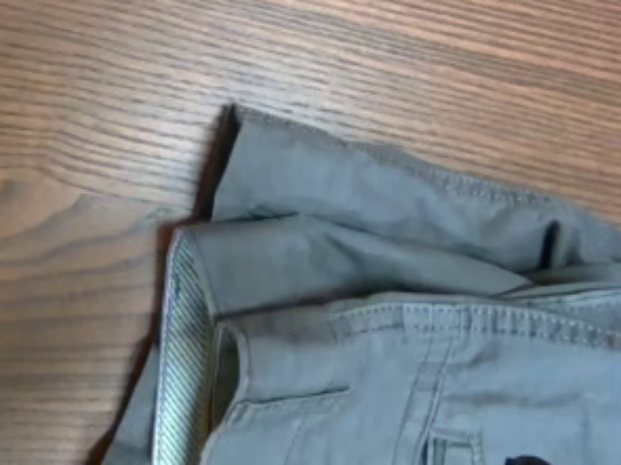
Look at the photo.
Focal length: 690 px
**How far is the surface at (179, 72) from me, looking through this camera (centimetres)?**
27.2

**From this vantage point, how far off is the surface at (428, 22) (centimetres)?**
30.5

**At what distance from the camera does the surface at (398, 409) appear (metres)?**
0.280

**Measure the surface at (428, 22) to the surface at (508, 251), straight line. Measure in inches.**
4.1

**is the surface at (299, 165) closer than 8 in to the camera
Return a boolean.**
False

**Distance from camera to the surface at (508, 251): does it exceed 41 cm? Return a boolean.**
False

